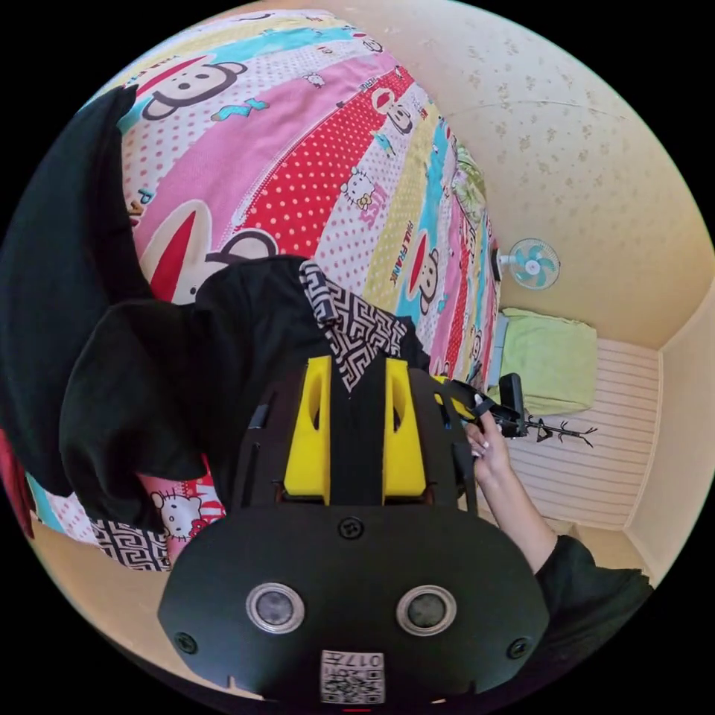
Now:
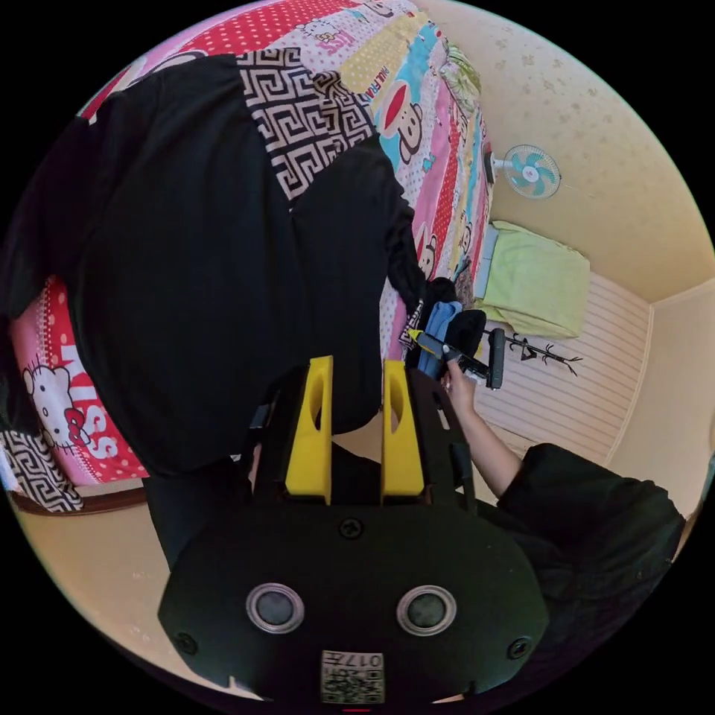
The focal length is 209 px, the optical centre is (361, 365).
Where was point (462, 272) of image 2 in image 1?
[473, 378]
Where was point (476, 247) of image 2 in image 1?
[486, 349]
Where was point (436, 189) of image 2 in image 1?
[449, 322]
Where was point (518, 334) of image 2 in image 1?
[533, 416]
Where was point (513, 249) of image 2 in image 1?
[523, 335]
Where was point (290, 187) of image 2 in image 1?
[349, 382]
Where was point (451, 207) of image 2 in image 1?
[462, 330]
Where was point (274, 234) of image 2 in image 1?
[339, 416]
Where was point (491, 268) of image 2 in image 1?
[503, 356]
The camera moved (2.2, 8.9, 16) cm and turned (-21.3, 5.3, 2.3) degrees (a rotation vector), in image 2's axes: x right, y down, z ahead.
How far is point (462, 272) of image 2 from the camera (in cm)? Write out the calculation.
In image 1: (473, 378)
Lens distortion: too large to triangulate
Depth by eye ≈ 81.1 cm
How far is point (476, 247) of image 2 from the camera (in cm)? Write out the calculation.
In image 1: (486, 349)
Lens distortion: too large to triangulate
Depth by eye ≈ 92.1 cm
